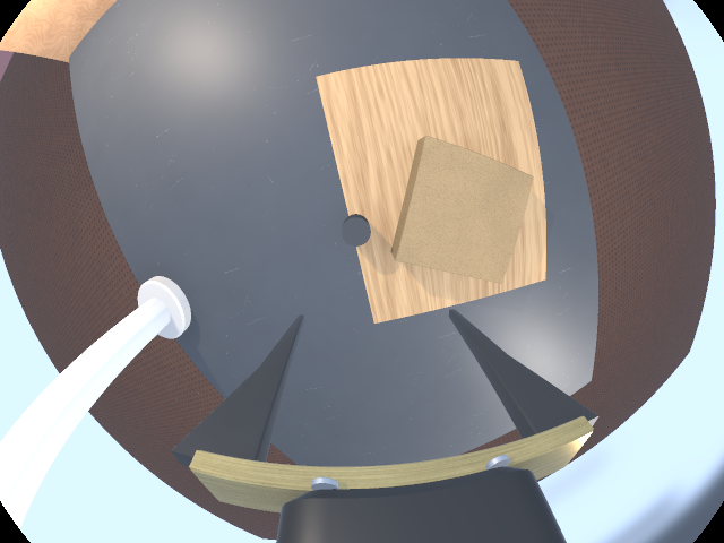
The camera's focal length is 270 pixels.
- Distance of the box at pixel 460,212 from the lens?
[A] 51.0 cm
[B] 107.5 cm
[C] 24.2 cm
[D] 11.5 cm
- C
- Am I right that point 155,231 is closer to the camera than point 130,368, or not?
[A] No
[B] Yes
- B
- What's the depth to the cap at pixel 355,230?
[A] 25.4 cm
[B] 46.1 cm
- A
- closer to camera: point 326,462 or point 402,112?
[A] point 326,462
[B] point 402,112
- B
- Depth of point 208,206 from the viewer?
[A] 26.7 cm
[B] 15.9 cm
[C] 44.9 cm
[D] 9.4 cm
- A
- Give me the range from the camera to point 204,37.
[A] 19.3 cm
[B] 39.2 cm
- A
